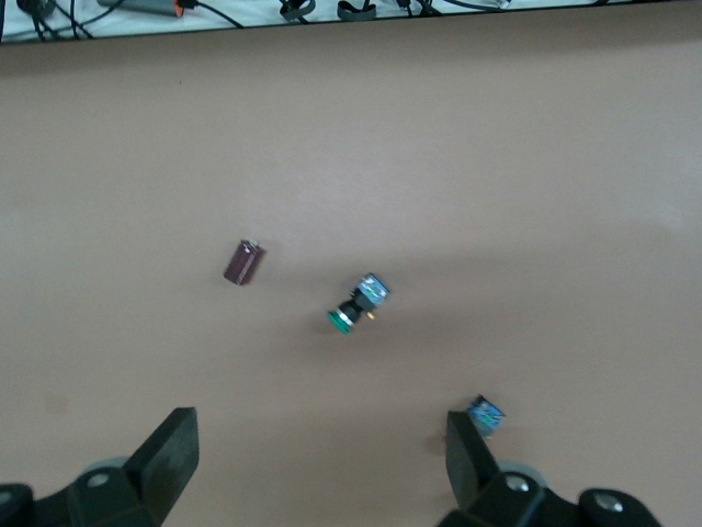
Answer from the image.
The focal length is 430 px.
Q1. How far away from the viewer does point x=271, y=190 sit in centimeters? Roughly is fine. Spell it out.
A1. fifty-three centimetres

Q2. Find the distance between point x=81, y=82 and the camera. (in centimeters) Roughly is fine. Spell it out.
A2. fifty-two centimetres

Q3. Estimate the distance that separates point x=618, y=123 and point x=332, y=167. (in centimeters) Roughly is fine. Spell it out.
A3. thirty-six centimetres

